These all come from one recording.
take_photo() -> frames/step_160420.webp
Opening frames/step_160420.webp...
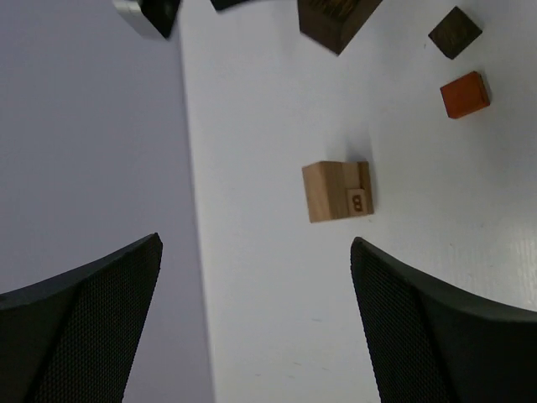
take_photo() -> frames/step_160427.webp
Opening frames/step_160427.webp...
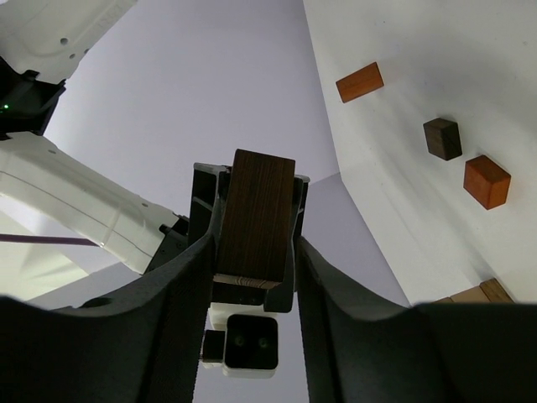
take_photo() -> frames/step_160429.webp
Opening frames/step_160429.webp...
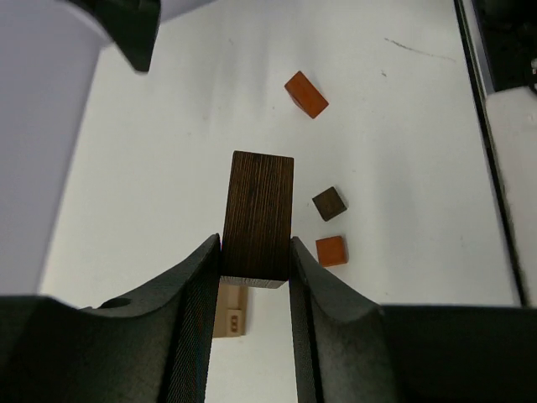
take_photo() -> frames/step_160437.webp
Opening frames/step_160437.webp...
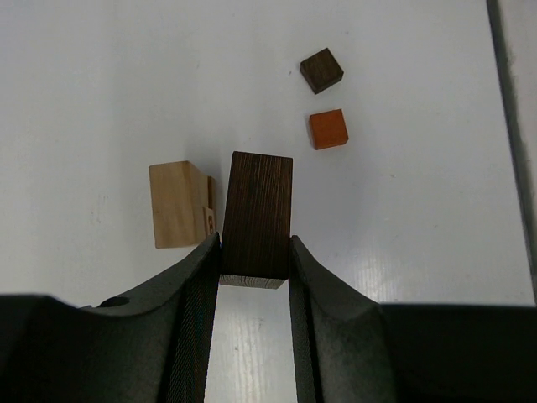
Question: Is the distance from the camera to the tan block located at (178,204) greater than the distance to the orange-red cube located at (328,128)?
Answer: no

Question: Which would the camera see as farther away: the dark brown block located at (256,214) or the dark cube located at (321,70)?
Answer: the dark cube

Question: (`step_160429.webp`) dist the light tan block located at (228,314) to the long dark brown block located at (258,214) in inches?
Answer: around 9.9 in

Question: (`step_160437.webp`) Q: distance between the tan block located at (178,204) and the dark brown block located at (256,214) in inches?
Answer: around 3.9 in

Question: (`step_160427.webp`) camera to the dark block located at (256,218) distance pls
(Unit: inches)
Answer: around 5.8 in

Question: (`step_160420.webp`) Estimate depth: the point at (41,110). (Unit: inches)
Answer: around 20.9 in

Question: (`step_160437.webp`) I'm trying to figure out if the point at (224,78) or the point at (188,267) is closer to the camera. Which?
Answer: the point at (188,267)

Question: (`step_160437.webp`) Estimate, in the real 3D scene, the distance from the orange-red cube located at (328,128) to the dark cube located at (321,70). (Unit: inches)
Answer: around 2.2 in

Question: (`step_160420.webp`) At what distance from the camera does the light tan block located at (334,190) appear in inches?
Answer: around 13.0 in

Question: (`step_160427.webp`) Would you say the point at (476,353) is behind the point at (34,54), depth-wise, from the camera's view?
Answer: no

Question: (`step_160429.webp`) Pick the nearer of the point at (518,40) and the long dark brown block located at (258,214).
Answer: the long dark brown block located at (258,214)

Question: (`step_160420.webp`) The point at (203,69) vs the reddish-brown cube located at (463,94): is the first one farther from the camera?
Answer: yes

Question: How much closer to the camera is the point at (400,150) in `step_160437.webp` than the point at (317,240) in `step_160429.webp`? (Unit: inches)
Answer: 2.9 in

